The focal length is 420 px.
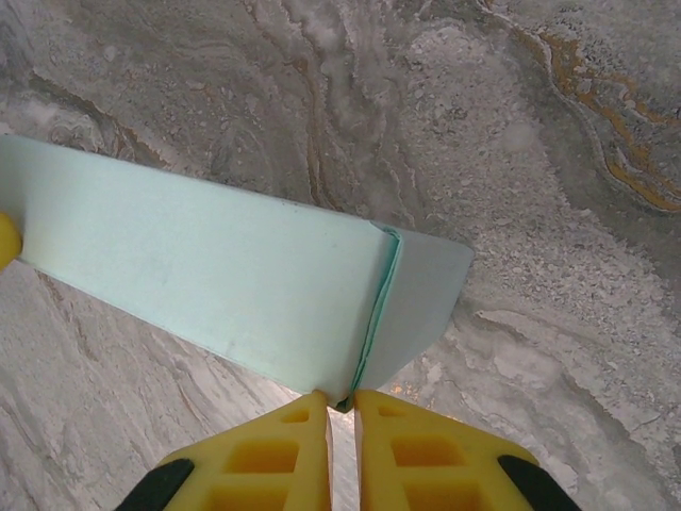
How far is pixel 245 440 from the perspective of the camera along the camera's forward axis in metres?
0.071

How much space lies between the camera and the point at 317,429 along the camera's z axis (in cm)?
7.4

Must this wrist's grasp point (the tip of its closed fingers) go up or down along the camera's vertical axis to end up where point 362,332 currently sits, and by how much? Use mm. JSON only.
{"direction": "up", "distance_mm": 19}

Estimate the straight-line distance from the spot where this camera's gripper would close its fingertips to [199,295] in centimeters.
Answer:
4.6

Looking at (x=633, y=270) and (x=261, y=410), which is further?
(x=261, y=410)

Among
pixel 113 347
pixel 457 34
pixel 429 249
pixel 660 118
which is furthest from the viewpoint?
pixel 113 347

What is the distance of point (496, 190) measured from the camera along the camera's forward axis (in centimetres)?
17.2

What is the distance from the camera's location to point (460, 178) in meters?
0.178

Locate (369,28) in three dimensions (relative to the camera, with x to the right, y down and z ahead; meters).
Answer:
(0.013, -0.108, 0.196)

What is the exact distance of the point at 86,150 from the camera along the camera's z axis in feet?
0.931

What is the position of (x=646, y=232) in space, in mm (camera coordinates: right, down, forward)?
(111, -9, 150)

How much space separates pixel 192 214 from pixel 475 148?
123 millimetres

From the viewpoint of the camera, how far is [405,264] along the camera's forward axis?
93mm

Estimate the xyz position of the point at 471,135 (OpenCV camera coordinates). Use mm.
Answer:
(55, -51, 176)

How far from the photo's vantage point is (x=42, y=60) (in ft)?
1.001

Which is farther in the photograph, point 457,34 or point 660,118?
point 457,34

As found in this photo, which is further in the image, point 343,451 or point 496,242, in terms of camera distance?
point 343,451

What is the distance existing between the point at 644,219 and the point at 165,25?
10.75 inches

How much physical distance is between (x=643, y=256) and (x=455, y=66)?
0.106m

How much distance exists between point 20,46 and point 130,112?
139 millimetres

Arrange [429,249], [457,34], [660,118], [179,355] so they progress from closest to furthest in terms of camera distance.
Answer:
1. [429,249]
2. [660,118]
3. [457,34]
4. [179,355]

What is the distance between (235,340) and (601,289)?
137 mm

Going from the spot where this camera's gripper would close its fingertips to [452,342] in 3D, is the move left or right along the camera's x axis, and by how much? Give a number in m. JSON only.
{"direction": "right", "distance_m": 0.047}

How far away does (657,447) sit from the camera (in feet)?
0.490

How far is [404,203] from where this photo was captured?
0.189 meters

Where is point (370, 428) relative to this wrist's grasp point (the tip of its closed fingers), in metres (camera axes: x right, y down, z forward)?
(0.004, -0.005, -0.020)

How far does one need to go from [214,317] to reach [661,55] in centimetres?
17.6
